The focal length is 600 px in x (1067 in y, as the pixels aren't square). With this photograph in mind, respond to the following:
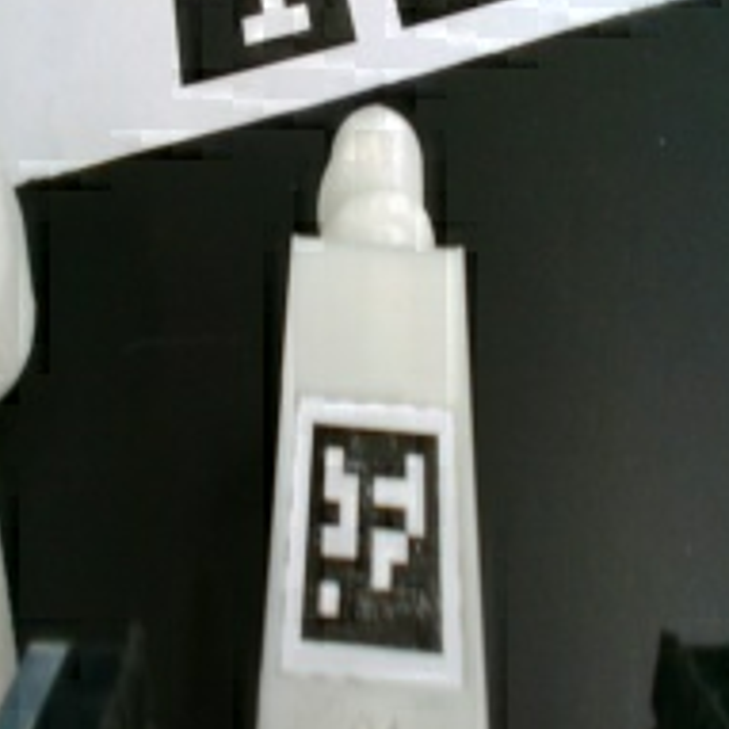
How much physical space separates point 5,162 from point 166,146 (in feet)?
0.127

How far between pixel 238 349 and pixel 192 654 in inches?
1.54

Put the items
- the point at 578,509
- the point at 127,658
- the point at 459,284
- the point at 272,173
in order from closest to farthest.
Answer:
1. the point at 127,658
2. the point at 459,284
3. the point at 578,509
4. the point at 272,173

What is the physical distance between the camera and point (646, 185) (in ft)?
0.505

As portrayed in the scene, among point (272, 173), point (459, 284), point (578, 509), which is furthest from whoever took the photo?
point (272, 173)

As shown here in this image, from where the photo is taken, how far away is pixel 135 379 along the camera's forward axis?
5.13 inches

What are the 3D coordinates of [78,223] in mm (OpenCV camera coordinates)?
(-68, -19, 144)

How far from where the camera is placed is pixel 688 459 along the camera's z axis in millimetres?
129

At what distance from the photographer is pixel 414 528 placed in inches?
3.46

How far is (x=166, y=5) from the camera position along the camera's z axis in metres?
0.169

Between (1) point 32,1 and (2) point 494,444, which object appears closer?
(2) point 494,444

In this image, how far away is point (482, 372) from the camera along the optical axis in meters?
0.134

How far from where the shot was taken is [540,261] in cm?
14.5

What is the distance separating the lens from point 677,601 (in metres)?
0.119

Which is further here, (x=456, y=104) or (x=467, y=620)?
(x=456, y=104)

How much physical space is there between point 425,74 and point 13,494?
11.3 centimetres

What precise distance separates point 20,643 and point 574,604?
4.12 inches

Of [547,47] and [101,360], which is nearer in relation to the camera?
[101,360]

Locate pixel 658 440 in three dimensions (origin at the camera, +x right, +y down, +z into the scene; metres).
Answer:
(0.063, 0.009, 0.130)

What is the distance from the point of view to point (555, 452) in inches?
5.05

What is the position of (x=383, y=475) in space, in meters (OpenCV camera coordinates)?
(0.003, 0.009, 0.091)

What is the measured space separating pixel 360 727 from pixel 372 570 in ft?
0.041
